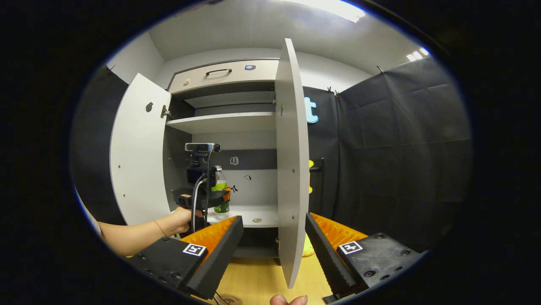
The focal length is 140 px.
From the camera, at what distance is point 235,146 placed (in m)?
0.757

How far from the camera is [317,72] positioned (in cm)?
150.7

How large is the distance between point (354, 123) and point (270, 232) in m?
1.132

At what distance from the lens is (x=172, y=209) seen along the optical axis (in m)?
0.448

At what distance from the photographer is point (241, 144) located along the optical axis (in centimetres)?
76.0

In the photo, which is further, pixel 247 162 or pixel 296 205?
pixel 247 162

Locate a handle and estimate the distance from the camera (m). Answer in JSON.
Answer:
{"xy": [220, 72], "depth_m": 0.456}

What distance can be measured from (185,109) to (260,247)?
35.92 inches

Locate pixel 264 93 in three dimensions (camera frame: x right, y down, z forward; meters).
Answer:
(-0.034, -0.347, 0.601)

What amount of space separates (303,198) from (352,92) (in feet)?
4.228

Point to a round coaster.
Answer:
(230,299)

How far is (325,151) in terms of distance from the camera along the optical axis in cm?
113.0

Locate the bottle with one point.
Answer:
(220, 186)

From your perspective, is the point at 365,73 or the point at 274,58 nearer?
the point at 274,58

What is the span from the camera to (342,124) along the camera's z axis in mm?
1123

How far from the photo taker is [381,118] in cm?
70.6

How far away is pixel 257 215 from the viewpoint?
556 millimetres

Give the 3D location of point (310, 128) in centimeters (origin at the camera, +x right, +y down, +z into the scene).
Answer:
(33.8, -27.3, 112.6)

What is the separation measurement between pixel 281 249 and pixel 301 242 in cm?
27.6

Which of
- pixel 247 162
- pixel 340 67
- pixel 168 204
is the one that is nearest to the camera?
pixel 168 204
